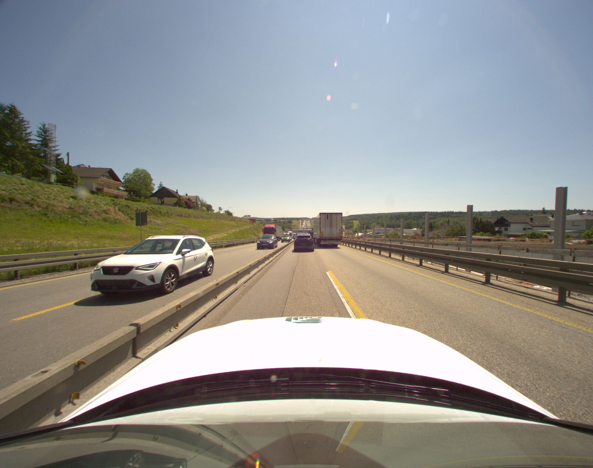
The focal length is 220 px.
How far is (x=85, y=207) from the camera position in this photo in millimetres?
33578

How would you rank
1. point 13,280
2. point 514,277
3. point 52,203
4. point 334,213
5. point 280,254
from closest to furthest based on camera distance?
point 514,277
point 13,280
point 280,254
point 334,213
point 52,203

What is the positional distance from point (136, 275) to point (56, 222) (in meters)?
32.5

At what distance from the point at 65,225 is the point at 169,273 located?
32.4m

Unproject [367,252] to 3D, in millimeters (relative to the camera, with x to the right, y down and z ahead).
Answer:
(5395, 1612, 17974)

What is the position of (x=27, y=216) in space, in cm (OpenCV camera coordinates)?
(-3091, -185, 2511)

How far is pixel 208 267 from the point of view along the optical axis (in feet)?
27.3

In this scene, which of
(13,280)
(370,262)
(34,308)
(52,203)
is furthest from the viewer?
(52,203)

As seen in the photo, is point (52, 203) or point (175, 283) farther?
point (52, 203)

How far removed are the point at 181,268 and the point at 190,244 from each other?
1.09 metres

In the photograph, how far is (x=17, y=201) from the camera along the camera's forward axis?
2613 cm

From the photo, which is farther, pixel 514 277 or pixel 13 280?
pixel 13 280

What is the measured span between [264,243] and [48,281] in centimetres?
1754

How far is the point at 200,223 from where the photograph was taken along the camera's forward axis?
208ft

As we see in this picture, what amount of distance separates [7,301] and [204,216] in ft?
260

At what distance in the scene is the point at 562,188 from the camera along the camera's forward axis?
9.25 metres

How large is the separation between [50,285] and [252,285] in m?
6.47

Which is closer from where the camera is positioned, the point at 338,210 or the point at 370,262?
the point at 370,262

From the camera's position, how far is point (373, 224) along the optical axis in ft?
112

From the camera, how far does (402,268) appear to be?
9610mm

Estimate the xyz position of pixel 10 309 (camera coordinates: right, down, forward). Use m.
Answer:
(-6.18, 1.61, 4.72)

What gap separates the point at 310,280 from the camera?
7.24 m

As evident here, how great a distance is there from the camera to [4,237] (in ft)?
57.3
